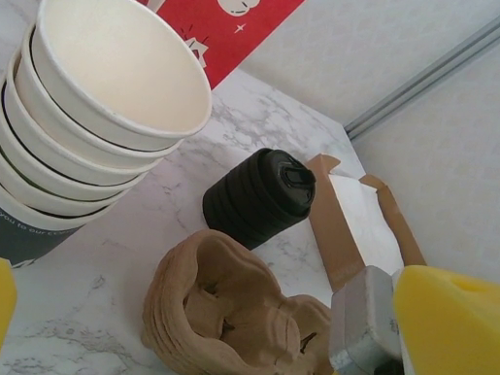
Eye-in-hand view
> Would a person facing the camera see the top cup located at (121, 73) to the right of the dark paper cup located at (1, 227)?
No
> If the top cup located at (121, 73) gets towed away from the middle of the image, which side goes first, left or right?
Left
> Which way should I slide the picture under the crop box to centre the dark paper cup located at (1, 227), right or left?
Right
